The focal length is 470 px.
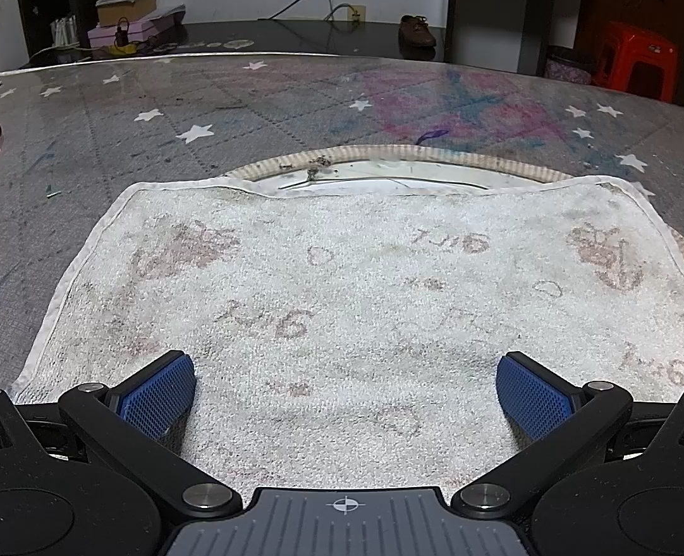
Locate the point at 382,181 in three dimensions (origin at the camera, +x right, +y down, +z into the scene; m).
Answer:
(0.021, -0.051, 0.246)

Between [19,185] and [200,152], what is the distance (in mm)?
123

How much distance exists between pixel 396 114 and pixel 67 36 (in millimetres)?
2286

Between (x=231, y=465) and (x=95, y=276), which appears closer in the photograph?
(x=231, y=465)

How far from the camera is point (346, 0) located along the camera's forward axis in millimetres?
1873

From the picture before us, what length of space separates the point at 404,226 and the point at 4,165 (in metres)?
0.28

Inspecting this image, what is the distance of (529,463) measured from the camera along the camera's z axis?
7.2cm

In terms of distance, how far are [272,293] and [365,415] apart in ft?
0.21

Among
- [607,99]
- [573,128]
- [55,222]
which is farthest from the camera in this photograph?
[607,99]

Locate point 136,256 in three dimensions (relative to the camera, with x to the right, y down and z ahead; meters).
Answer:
(-0.091, -0.008, 0.197)

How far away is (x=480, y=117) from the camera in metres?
0.31

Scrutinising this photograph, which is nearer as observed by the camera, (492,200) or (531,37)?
(492,200)

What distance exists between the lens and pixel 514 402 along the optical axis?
13.4 centimetres

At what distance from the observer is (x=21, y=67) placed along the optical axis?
69.62 inches

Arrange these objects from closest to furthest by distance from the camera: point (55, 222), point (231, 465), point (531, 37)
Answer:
1. point (231, 465)
2. point (55, 222)
3. point (531, 37)

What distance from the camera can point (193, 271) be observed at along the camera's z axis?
194mm

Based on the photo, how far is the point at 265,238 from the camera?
210mm

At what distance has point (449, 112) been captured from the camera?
0.32 metres

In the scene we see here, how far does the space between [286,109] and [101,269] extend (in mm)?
181

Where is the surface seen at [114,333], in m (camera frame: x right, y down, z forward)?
(-0.088, 0.022, 0.168)

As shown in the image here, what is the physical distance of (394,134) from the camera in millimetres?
288

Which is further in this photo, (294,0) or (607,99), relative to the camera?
(294,0)

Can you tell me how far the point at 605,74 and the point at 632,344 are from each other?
2001 mm
